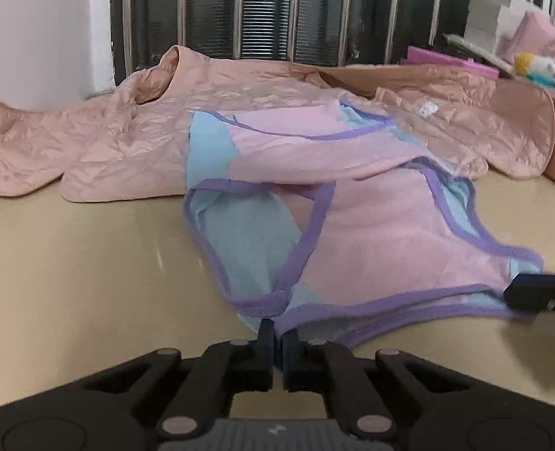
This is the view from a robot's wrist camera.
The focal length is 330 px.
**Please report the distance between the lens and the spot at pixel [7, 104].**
39.1cm.

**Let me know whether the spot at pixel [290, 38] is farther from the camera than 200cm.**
Nope.

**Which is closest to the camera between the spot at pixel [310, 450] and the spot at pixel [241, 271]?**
The spot at pixel [310, 450].

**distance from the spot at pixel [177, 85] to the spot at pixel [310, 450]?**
70.7cm.

